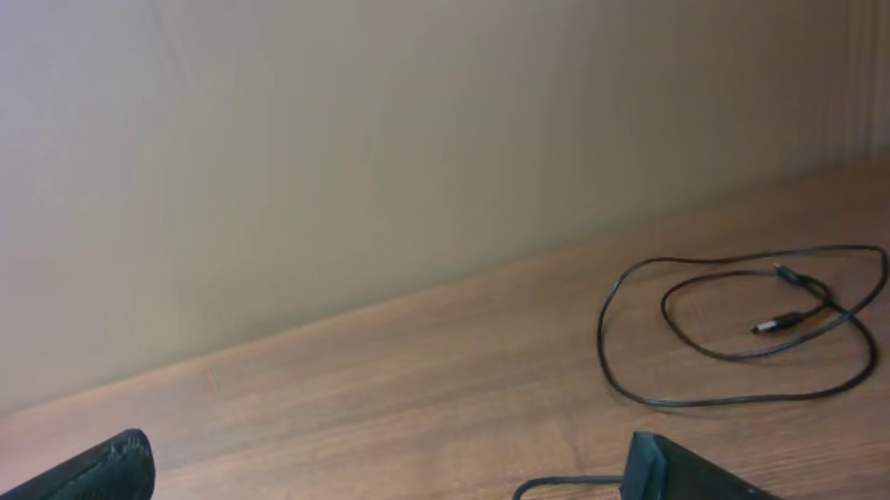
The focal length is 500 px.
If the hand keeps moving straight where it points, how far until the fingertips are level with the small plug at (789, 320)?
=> 25.2 centimetres
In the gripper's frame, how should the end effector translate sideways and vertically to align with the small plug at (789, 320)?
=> right by 29.5 centimetres, down by 11.4 centimetres
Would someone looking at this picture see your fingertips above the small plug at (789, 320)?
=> no
